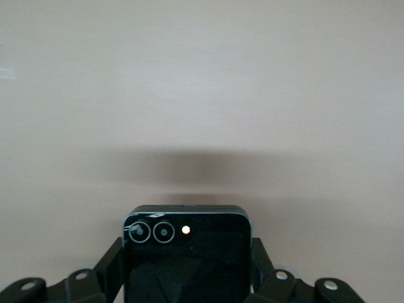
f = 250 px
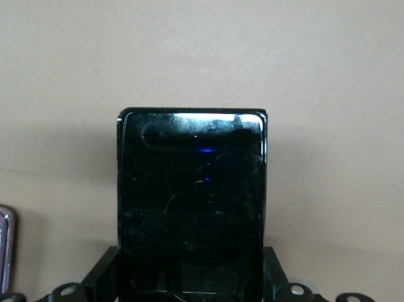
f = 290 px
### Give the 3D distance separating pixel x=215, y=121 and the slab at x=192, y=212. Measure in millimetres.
42 mm.

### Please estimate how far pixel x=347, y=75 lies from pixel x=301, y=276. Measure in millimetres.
130 mm.

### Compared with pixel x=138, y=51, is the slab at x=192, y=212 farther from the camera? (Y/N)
N.

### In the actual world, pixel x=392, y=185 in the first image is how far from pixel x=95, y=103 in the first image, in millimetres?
281 mm.

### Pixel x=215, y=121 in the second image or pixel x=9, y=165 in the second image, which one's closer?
Pixel x=215, y=121 in the second image.

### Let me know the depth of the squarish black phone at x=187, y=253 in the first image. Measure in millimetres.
136 mm.

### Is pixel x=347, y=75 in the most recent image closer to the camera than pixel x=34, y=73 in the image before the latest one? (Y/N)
Y.

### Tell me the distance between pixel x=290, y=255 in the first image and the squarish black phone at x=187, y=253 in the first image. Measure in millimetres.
141 mm.

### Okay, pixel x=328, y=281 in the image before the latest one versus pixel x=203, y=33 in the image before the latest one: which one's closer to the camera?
Pixel x=328, y=281 in the image before the latest one.

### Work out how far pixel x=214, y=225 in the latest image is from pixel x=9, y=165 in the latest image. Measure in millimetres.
132 mm.

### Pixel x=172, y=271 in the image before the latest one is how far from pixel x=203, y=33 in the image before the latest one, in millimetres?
183 mm.

